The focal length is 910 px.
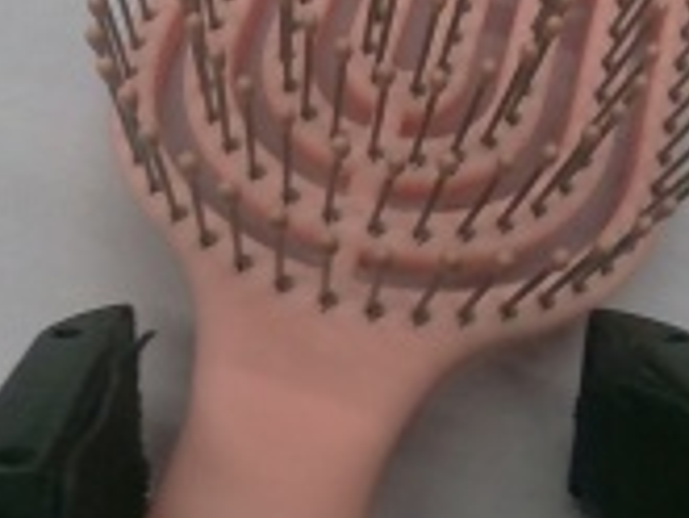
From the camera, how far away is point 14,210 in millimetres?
135

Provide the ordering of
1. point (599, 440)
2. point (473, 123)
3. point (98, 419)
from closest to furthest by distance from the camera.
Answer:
point (98, 419), point (599, 440), point (473, 123)

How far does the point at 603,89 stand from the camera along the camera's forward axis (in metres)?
0.120

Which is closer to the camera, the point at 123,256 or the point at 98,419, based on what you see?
the point at 98,419

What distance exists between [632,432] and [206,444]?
1.62 inches

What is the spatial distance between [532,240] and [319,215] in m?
0.025

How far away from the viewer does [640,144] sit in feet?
0.386

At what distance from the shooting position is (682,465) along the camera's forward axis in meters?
0.080

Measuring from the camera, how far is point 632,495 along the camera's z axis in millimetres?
89

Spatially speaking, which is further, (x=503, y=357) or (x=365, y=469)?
(x=503, y=357)

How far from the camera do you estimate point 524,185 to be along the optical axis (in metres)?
0.112

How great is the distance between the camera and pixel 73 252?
13.4 cm

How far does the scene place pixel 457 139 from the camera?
114 millimetres

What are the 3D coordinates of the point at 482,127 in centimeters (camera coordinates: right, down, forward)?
(1.7, -1.6, 11.8)

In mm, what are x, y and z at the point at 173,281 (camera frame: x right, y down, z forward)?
(-24, 3, 127)

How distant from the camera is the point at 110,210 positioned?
0.449 feet

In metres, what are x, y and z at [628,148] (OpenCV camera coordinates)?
(0.036, -0.014, 0.119)

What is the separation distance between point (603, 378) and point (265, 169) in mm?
44

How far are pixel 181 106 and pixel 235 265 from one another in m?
0.025

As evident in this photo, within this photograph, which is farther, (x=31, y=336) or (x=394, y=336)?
(x=31, y=336)

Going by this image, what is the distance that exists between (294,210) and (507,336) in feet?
0.090

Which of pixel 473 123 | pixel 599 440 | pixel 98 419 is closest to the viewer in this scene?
pixel 98 419
